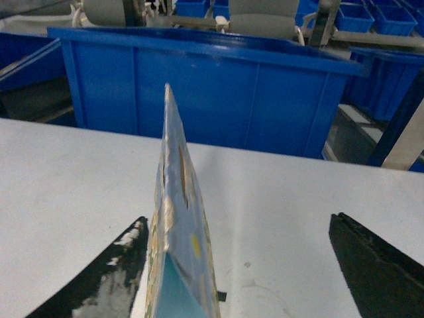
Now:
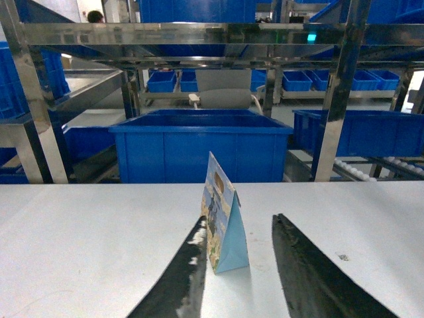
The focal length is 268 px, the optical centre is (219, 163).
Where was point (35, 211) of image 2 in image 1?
out of view
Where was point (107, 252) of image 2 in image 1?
out of view
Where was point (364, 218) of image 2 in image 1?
out of view
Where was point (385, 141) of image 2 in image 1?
out of view
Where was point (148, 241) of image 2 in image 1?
[46, 251]
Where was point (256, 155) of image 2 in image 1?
[287, 106]
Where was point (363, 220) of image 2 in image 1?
out of view
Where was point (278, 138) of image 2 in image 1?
[332, 81]
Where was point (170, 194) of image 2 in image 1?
[128, 155]
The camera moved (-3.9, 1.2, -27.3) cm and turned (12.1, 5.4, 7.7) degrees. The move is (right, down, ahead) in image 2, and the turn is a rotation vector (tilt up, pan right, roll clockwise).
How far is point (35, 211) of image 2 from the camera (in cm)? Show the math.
Same point in image 1: out of view, so can't triangulate
Depth ≈ 55.8 cm
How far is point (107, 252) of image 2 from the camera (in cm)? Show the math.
Same point in image 1: out of view, so can't triangulate
Depth ≈ 45.5 cm
